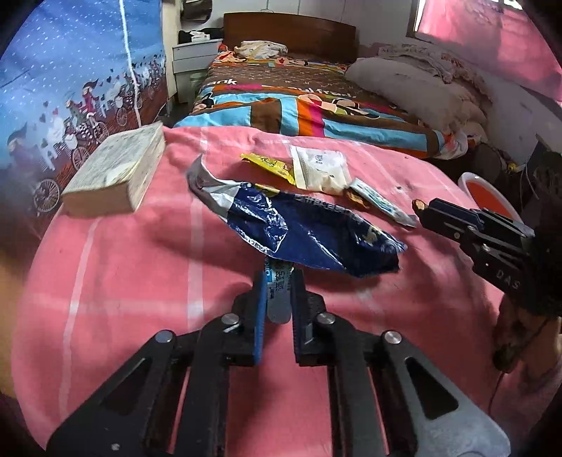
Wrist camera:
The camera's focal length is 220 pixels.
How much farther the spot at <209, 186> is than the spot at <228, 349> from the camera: 64 mm.
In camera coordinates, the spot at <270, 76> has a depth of 1006 mm.
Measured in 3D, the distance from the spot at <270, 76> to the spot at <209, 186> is 1193 mm.
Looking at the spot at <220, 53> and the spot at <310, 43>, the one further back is the spot at <310, 43>.
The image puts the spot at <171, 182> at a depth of 183 mm.
